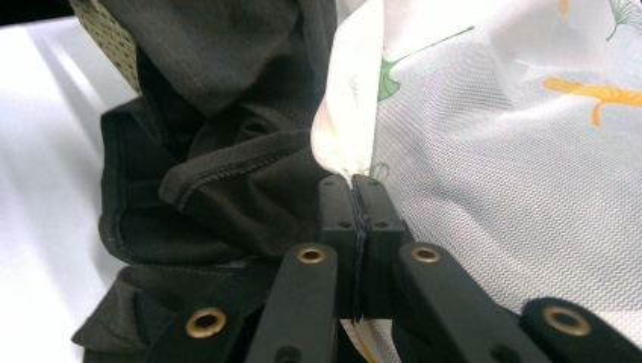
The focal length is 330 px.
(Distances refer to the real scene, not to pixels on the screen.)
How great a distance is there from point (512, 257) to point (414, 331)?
85mm

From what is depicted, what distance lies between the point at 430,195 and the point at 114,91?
32.3 centimetres

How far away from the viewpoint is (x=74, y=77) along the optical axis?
1.109 feet

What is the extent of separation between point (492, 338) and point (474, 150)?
0.144 m

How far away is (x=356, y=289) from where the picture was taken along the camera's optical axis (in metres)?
0.087

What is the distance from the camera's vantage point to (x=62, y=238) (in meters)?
0.221

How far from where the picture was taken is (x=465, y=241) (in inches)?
5.61

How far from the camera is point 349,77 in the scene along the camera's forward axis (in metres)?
0.173

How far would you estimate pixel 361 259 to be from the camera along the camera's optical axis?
0.283 feet

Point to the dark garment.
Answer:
(229,188)

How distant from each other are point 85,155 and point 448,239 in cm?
28.4

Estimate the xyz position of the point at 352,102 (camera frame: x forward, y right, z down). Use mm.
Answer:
(168, 16, -40)

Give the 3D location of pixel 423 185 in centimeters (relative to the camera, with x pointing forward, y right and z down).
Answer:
(17.0, 5.3, 0.2)

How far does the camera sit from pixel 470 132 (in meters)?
0.184

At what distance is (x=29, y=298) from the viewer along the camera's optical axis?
194mm

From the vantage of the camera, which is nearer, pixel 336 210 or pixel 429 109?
pixel 336 210

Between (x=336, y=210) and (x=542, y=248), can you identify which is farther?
(x=542, y=248)
